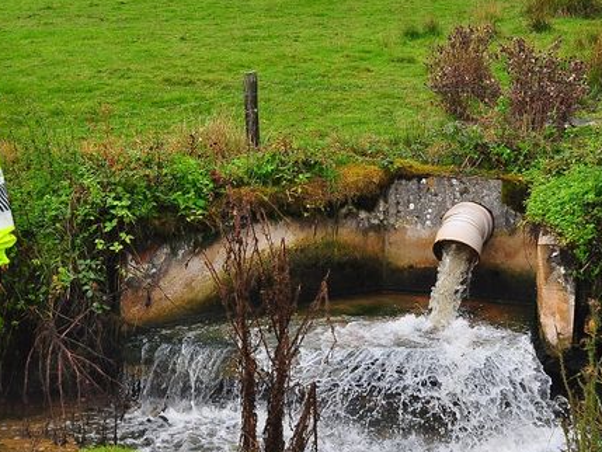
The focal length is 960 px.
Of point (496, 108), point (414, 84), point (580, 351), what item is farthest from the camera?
point (414, 84)

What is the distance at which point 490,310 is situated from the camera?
9.97 metres

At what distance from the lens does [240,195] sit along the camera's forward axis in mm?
9330

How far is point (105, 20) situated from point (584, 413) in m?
16.9

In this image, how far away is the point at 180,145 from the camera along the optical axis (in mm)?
9894

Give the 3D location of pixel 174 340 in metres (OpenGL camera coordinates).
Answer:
(-1.16, -1.05, -8.77)

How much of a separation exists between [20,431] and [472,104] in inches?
299

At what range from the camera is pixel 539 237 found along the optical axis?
364 inches

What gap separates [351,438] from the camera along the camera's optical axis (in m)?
7.73

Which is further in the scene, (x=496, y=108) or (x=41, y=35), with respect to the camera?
(x=41, y=35)

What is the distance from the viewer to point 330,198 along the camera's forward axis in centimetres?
1008

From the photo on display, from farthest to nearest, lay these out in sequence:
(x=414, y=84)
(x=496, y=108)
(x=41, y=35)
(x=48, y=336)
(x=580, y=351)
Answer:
(x=41, y=35) > (x=414, y=84) > (x=496, y=108) > (x=580, y=351) > (x=48, y=336)

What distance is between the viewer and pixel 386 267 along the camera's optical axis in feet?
34.8

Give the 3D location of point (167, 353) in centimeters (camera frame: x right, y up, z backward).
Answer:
(-120, -114, -855)

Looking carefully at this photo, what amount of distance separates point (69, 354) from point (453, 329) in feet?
12.7

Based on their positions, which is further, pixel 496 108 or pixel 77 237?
pixel 496 108

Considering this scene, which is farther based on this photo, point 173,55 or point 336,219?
point 173,55

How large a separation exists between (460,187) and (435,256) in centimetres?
88

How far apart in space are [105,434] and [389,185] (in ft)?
14.3

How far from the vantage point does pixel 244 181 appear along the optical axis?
9732mm

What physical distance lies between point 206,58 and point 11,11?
662cm

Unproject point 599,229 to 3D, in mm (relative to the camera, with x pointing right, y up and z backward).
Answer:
(2592, -31, -8655)

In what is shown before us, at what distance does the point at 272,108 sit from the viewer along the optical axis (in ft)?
43.7
